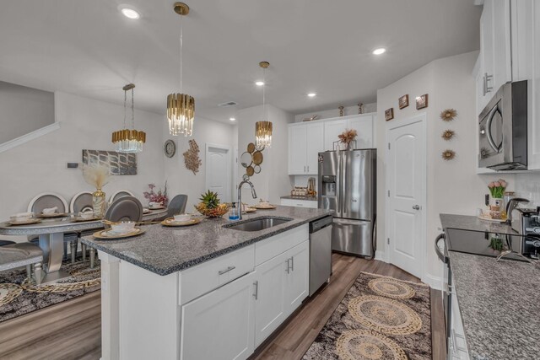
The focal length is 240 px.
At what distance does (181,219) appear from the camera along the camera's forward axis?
2014mm

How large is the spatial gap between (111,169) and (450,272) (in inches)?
198

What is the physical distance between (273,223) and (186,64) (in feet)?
7.19

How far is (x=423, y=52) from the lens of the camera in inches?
104

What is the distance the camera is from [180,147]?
5.29m

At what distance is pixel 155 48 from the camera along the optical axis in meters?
2.56

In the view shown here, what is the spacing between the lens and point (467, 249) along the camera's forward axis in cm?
136

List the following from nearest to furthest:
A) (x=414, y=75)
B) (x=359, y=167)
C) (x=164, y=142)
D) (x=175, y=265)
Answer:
(x=175, y=265) < (x=414, y=75) < (x=359, y=167) < (x=164, y=142)

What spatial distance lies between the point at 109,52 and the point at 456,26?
3.50 meters

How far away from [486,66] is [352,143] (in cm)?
255

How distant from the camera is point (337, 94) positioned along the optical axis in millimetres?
3998

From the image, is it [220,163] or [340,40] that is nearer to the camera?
[340,40]

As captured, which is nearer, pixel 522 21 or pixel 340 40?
pixel 522 21

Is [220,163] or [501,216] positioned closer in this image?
[501,216]

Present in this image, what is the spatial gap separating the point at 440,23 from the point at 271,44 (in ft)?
5.07

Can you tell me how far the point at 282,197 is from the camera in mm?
4680

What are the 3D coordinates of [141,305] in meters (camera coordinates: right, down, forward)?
(-0.72, 0.70, 1.33)

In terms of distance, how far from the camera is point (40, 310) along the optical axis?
2.28 m

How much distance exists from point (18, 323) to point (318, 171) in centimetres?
402

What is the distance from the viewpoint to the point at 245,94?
402cm

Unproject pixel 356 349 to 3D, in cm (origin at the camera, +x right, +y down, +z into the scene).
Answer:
(64, 126, 178)

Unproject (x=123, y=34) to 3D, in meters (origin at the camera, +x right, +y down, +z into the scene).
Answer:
(-1.41, -1.39, 2.30)

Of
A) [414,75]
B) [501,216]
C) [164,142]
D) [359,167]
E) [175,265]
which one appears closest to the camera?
[175,265]
